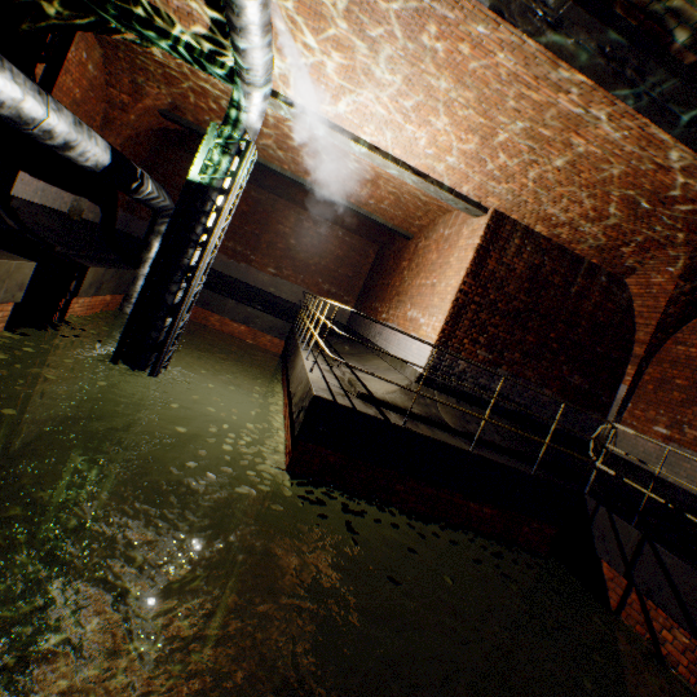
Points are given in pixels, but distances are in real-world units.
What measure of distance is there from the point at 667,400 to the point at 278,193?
48.1 ft

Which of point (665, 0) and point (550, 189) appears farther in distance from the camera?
point (550, 189)

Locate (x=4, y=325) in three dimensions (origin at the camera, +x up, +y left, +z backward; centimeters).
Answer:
(40, 547, -697)

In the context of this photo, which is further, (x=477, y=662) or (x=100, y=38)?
(x=100, y=38)

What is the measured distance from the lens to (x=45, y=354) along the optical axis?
8813mm

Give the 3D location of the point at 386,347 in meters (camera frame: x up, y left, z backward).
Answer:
(0.06, -1.08, -11.55)

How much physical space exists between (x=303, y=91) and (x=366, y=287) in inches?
408

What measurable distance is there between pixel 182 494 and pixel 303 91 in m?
10.0

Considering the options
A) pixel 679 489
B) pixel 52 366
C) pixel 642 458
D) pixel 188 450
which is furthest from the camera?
pixel 188 450

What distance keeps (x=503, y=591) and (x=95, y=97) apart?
46.8 ft

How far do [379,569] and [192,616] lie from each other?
3.35 metres

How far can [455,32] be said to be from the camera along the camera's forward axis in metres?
4.46

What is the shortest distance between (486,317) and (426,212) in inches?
173

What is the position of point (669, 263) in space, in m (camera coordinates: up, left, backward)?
(1.69, -6.32, -7.68)

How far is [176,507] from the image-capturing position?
35.3 feet

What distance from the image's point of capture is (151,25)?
6.97 m

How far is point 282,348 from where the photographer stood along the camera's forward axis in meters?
15.9

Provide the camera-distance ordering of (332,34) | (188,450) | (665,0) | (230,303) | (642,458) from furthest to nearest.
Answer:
(230,303)
(188,450)
(642,458)
(332,34)
(665,0)

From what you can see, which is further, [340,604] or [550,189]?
[550,189]

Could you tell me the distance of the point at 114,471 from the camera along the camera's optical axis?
780 centimetres

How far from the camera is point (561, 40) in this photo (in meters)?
3.51

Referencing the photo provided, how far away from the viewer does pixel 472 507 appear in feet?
22.2

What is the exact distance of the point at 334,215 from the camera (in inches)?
658
